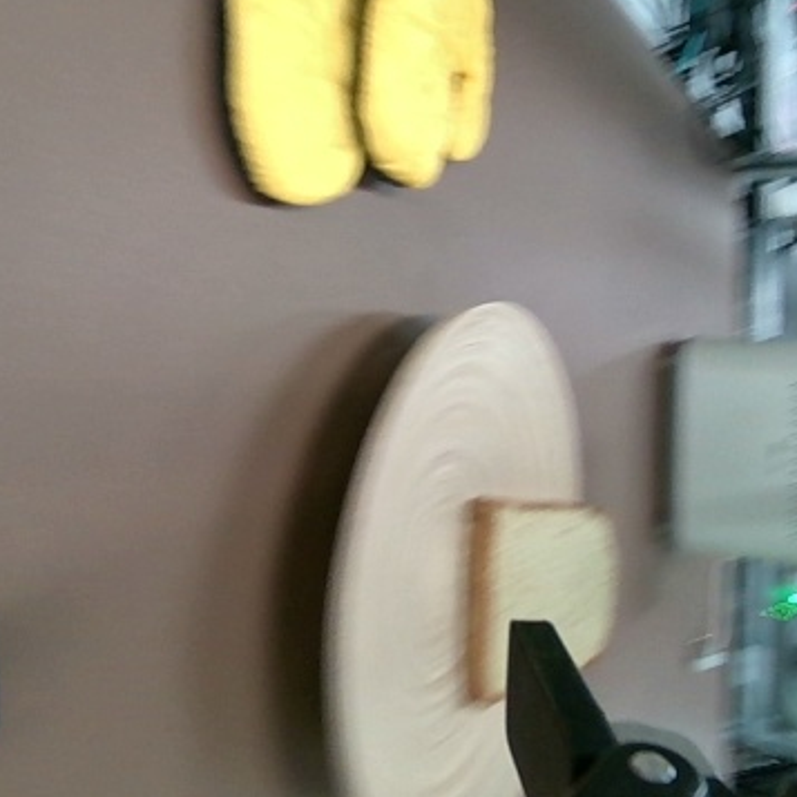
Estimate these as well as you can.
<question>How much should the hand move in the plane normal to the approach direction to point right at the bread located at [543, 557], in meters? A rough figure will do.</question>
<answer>It's 0.15 m right and 0.12 m down.</answer>
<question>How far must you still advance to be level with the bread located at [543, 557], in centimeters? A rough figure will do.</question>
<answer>It's 35 cm.</answer>
